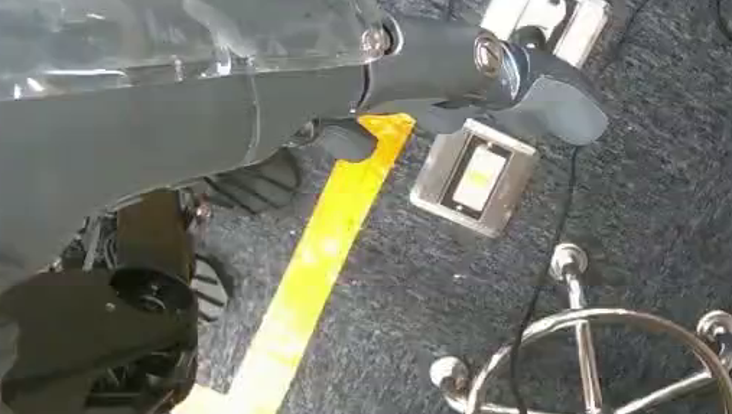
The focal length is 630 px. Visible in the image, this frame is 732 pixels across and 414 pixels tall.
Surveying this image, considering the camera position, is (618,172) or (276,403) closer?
(618,172)

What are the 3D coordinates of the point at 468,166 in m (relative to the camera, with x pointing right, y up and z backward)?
(0.120, 0.047, -0.723)

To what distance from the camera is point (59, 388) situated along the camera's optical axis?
1.006ft

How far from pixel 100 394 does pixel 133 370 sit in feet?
0.07

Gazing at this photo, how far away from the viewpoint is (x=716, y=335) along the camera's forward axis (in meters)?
0.71

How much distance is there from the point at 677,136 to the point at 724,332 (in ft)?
0.81

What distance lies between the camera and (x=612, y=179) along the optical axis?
2.295 ft

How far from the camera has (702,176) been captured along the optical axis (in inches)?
26.79

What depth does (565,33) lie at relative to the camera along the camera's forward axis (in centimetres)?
66.2

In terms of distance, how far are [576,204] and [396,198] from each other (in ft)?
0.70

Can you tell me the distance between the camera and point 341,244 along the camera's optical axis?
2.542 feet

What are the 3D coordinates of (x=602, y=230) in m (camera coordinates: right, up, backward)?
(0.282, -0.027, -0.717)

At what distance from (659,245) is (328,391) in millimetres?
462

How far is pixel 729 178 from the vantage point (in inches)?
26.62

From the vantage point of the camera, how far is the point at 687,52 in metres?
0.65

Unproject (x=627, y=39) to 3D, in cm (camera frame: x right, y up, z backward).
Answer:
(28.3, 18.2, -65.8)

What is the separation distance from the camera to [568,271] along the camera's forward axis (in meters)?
0.70

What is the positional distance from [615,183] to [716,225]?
0.437ft

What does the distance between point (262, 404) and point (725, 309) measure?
0.61 m

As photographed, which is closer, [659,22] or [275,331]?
[659,22]
